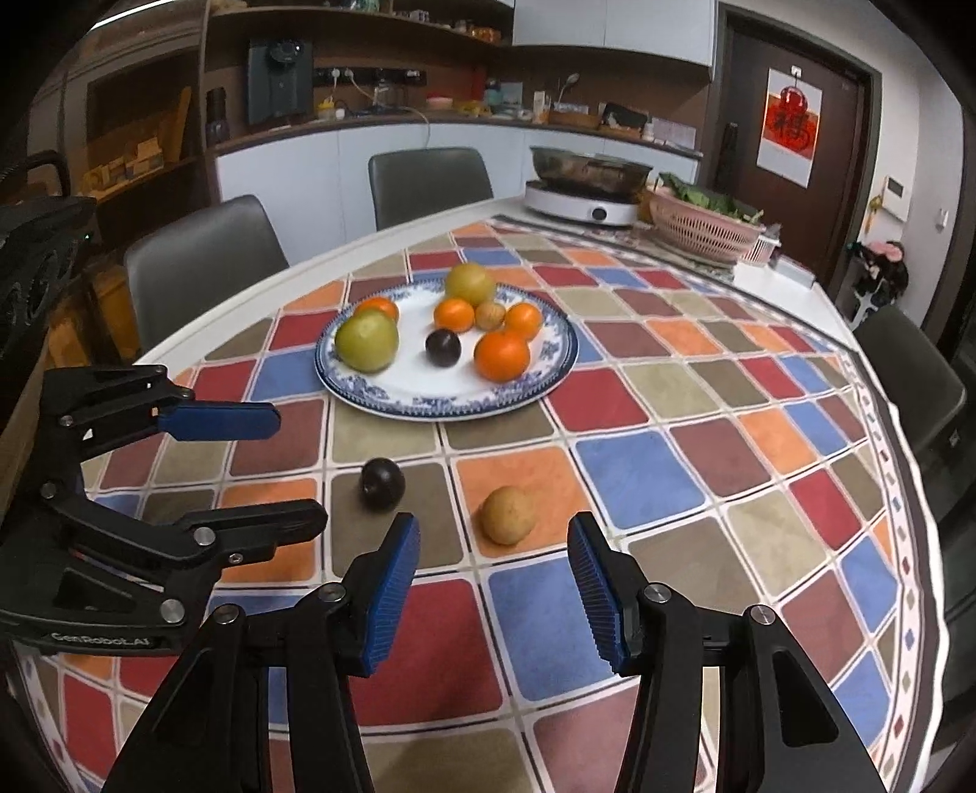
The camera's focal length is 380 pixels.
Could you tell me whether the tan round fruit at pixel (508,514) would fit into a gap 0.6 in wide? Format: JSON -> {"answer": false}
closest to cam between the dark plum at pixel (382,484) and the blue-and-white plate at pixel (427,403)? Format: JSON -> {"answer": "dark plum"}
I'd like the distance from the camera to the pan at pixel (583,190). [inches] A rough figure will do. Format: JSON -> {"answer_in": 24}
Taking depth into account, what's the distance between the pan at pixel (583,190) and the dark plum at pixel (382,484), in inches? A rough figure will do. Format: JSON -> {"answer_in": 26}
